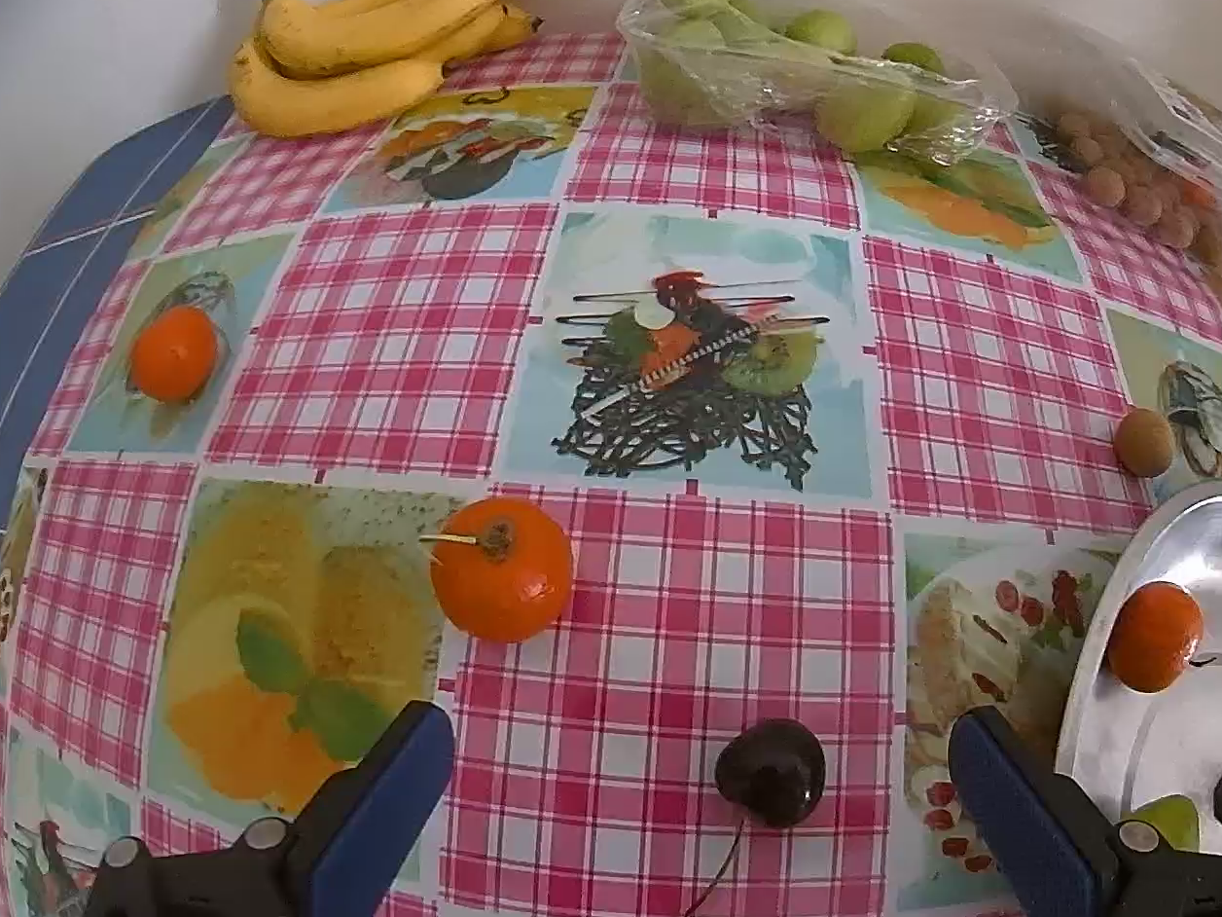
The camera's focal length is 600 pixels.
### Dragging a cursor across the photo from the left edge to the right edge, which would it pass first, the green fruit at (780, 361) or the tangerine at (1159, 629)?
The green fruit

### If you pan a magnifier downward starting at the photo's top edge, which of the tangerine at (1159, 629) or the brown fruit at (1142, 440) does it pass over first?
The brown fruit

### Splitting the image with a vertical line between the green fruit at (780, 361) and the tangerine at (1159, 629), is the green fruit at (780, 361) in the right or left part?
Left

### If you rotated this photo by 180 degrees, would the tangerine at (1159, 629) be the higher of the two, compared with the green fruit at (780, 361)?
Yes

